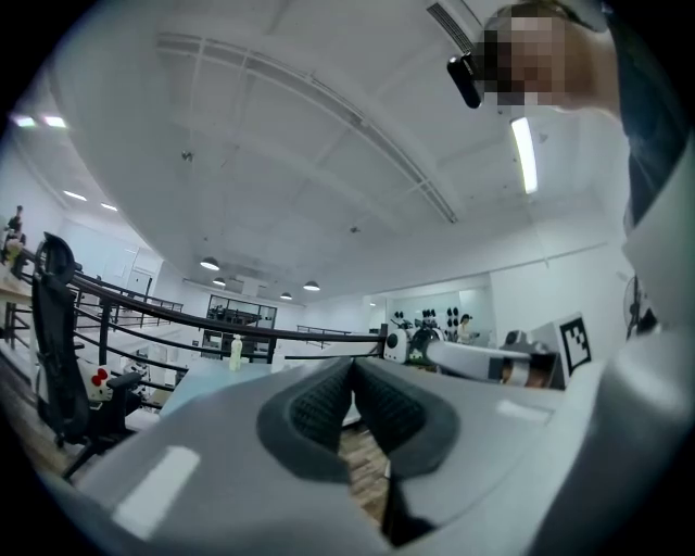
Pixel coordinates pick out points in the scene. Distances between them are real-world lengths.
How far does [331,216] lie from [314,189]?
88.4 cm

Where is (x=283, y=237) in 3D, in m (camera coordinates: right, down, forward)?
(-2.080, -1.241, 4.677)

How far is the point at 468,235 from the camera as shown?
3.082m

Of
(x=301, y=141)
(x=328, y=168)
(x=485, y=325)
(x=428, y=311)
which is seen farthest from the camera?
(x=428, y=311)

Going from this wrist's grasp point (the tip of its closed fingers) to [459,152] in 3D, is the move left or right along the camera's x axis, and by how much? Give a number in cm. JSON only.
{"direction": "right", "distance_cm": 168.7}

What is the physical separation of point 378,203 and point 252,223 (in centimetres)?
340.7

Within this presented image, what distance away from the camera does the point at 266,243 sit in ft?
16.395

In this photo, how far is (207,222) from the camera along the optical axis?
3720mm

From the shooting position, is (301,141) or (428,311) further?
(428,311)

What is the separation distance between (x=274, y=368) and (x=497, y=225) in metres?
4.184

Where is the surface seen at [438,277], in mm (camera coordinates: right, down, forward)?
(1963, -14, 3508)

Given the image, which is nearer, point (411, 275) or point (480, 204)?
point (480, 204)

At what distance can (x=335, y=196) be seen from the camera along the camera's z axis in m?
3.203

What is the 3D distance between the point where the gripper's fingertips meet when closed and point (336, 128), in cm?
286.9

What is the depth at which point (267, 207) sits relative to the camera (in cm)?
352.3

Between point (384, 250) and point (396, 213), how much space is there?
1.339 metres

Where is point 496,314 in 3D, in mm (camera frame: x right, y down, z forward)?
(2607, 659, 2362)

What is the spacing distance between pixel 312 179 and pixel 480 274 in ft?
12.453

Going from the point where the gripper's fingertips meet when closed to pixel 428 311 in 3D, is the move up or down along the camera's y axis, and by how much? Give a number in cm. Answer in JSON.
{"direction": "down", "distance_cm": 110.8}

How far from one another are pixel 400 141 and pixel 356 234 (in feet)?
9.082

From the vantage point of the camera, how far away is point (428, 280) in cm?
366.4

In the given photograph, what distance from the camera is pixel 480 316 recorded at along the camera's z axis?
4.143m

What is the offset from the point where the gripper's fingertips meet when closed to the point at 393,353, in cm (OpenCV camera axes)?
(48.7, 85.7, 173.0)

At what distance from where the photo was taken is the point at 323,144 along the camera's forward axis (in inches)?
84.97

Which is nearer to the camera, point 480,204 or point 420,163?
point 420,163

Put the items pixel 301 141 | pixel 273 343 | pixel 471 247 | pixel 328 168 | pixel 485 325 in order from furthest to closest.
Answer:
pixel 485 325 → pixel 471 247 → pixel 328 168 → pixel 301 141 → pixel 273 343

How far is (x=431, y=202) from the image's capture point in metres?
2.900
